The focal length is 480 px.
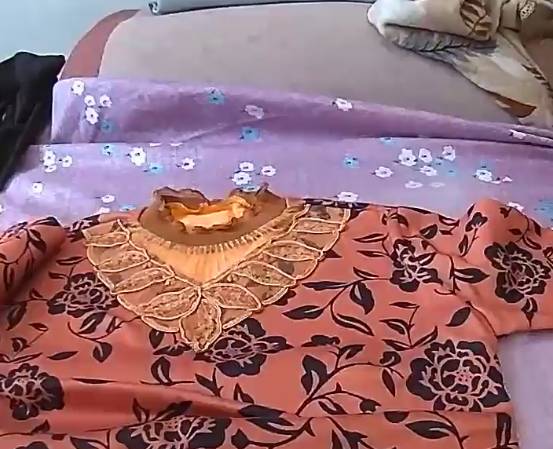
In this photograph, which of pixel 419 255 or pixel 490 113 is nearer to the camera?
pixel 419 255

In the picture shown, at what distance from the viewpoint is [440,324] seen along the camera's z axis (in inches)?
14.41

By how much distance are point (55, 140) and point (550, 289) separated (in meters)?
0.697

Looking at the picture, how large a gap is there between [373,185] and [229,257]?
21.5 centimetres

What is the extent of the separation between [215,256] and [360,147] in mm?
273

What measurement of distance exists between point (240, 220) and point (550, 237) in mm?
336

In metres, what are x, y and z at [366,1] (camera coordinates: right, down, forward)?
(0.140, -0.365, 0.711)

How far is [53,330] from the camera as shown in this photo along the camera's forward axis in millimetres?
394

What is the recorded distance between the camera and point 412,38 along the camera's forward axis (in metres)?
0.621

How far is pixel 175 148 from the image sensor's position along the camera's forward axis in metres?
0.662

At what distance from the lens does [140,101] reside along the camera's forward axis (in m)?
0.656

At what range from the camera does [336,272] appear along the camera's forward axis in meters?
0.442

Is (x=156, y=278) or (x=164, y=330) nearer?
(x=164, y=330)

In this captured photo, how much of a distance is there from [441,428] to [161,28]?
679mm

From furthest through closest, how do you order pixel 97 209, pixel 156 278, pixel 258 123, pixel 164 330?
pixel 258 123, pixel 97 209, pixel 156 278, pixel 164 330

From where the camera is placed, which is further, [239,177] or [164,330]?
[239,177]

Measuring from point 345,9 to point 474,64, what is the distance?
0.211 m

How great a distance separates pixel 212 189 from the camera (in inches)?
23.37

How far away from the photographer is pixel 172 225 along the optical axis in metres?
0.517

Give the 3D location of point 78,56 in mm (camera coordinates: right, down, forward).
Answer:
(-314, -287, 715)

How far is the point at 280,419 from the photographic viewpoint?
0.896ft

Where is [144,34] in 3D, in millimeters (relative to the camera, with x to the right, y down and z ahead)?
(-202, -308, 703)

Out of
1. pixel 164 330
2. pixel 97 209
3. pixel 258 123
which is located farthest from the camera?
pixel 258 123
